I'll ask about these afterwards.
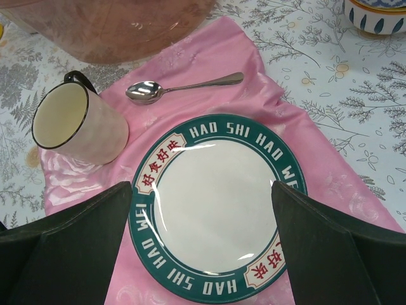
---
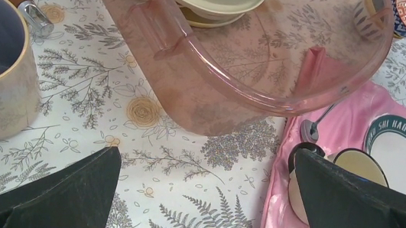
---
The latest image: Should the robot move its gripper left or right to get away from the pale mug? right
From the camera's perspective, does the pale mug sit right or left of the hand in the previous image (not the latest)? left
